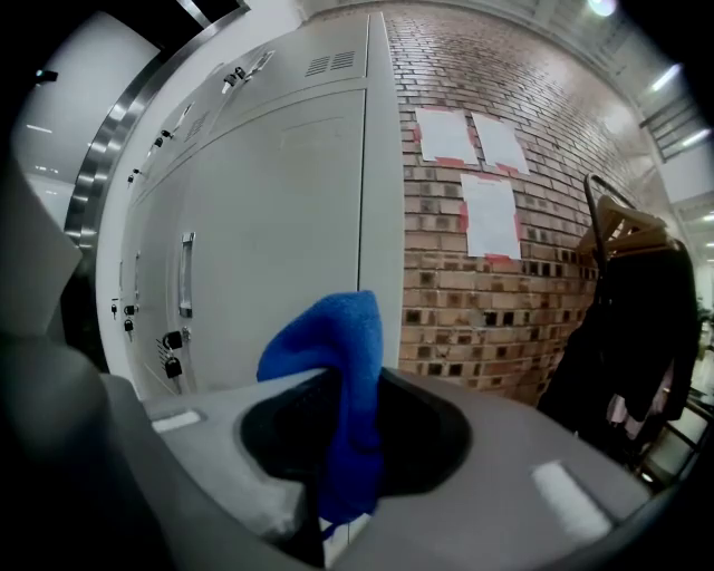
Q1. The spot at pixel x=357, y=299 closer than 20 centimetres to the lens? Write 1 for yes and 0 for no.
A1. 1

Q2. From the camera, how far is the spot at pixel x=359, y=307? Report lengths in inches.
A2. 4 inches

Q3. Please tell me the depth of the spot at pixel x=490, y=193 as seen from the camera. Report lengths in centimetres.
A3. 46 centimetres

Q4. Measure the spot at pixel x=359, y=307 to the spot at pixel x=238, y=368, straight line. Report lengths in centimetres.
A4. 16 centimetres

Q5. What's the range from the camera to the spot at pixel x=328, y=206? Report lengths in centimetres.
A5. 13 centimetres

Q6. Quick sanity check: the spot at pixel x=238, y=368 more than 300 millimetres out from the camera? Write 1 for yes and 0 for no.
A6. 0

